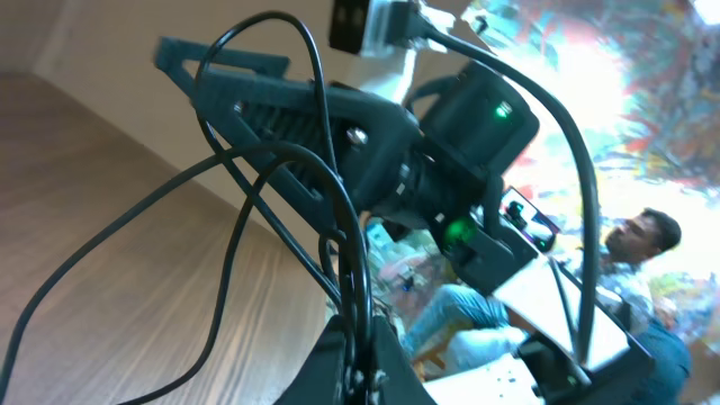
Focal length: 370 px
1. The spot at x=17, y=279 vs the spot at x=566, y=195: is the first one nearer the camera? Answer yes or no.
Yes.
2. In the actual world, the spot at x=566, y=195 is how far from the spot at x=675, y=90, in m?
The 3D distance between the spot at x=566, y=195 and the spot at x=675, y=90 comes to 0.89 meters.
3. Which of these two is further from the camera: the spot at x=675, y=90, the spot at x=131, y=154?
Out of the spot at x=675, y=90 and the spot at x=131, y=154, the one further from the camera is the spot at x=675, y=90.
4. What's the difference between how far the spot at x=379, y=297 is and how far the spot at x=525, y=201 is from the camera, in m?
The extra depth of the spot at x=379, y=297 over the spot at x=525, y=201 is 0.45 meters.
